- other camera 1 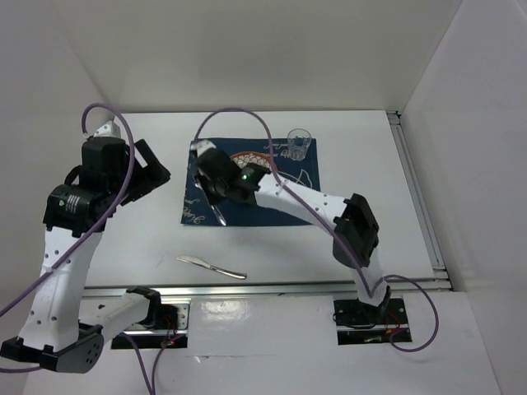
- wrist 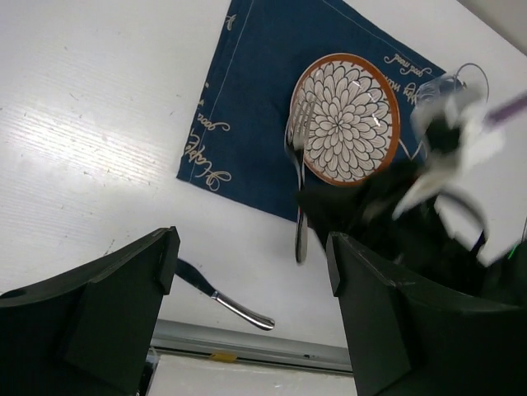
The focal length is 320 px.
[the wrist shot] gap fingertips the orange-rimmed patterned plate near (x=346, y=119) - 17.1in.
